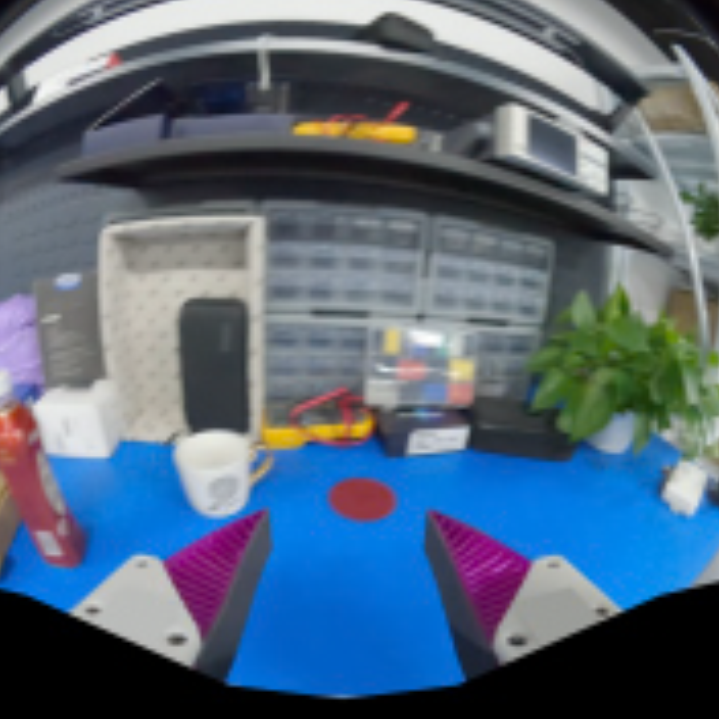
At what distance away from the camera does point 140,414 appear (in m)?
0.559

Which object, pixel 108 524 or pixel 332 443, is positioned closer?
pixel 108 524

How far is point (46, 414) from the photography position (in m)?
0.402

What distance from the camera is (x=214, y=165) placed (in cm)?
47.8

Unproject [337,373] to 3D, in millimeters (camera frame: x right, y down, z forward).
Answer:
(-40, 25, 641)

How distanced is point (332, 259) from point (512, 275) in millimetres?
347

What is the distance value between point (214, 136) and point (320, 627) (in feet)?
1.817

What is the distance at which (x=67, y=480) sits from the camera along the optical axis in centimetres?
37.4

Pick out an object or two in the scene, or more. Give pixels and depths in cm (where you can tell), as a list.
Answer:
- red bottle (34, 467)
- white mug (218, 471): 35.6 cm
- small red disc (365, 500): 45.0 cm
- green plant (627, 365): 49.8 cm
- blue table (337, 594): 29.9 cm
- purple cup (10, 341)

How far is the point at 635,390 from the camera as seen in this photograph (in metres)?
0.475

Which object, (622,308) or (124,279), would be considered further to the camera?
(622,308)

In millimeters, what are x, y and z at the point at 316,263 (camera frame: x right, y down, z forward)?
(-70, -160, 575)

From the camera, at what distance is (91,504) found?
0.346 meters

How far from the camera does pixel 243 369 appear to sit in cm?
50.9

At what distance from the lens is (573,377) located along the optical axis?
20.95 inches

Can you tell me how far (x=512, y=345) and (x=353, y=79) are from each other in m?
0.621

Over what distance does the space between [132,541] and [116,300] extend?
36.1 centimetres

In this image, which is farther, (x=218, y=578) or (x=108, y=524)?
(x=108, y=524)
